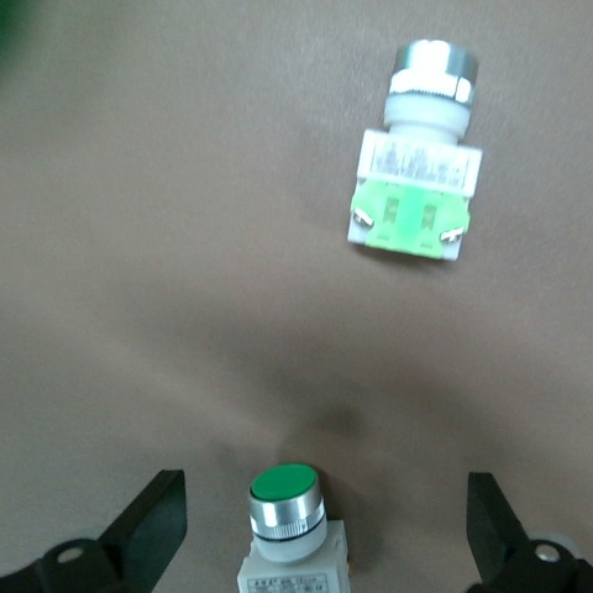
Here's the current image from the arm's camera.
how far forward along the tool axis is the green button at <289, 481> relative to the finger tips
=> 0.6 in
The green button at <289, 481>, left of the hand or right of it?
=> Left
